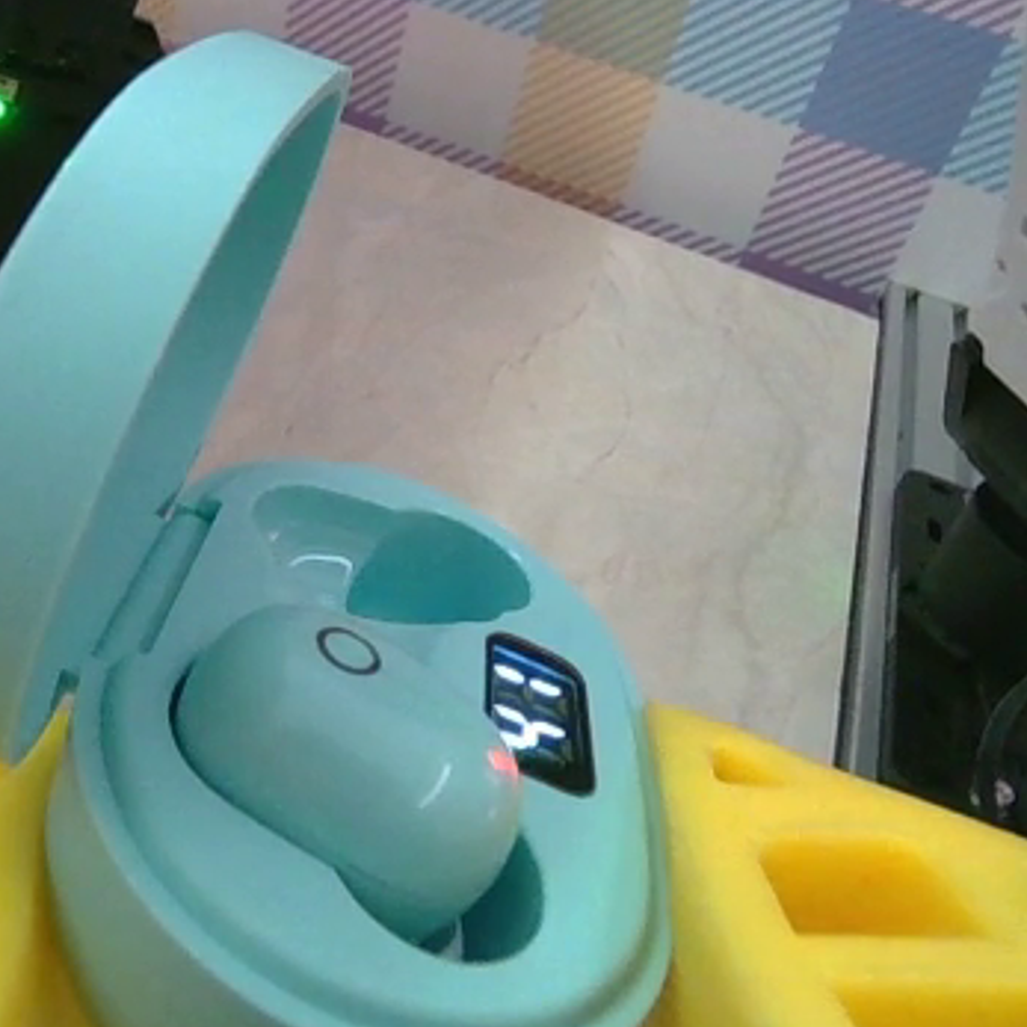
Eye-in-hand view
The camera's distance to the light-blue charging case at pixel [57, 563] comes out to 5.8 centimeters.
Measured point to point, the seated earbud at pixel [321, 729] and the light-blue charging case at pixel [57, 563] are 1.7 centimeters apart.
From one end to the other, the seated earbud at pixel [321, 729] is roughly 2.0 centimeters.
